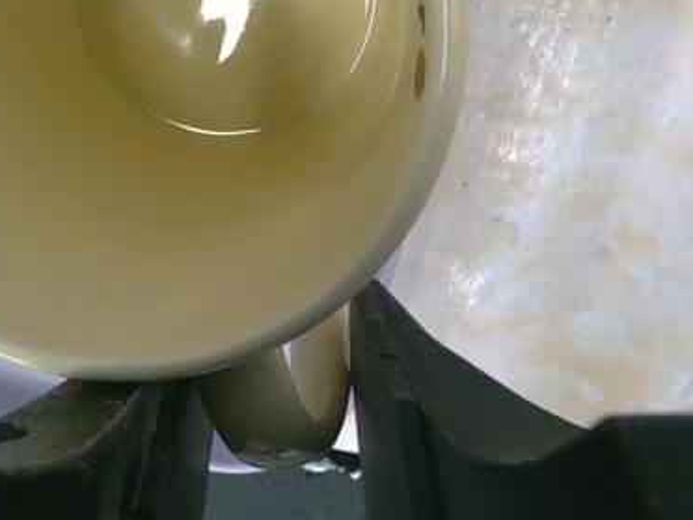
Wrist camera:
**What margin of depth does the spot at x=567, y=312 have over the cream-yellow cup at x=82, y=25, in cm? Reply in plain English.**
In this image, the spot at x=567, y=312 is behind the cream-yellow cup at x=82, y=25 by roughly 7.0 centimetres.

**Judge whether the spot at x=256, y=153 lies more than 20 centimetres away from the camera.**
no

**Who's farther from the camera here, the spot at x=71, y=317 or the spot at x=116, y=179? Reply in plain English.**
Comparing the spot at x=71, y=317 with the spot at x=116, y=179, the object at greater depth is the spot at x=116, y=179.

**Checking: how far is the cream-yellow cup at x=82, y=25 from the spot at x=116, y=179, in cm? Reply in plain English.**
The vector from the cream-yellow cup at x=82, y=25 to the spot at x=116, y=179 has a length of 3.2 centimetres.

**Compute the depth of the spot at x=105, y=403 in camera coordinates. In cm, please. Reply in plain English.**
From the viewpoint of this photo, the spot at x=105, y=403 is 8.5 centimetres away.

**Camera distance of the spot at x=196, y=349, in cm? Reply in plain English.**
The spot at x=196, y=349 has a depth from the camera of 8.9 centimetres.

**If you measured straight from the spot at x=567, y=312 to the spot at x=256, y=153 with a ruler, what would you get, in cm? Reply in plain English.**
distance from the spot at x=567, y=312 to the spot at x=256, y=153 is roughly 10.3 centimetres

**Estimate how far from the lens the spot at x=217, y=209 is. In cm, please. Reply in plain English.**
The spot at x=217, y=209 appears at a camera distance of 11.7 centimetres.

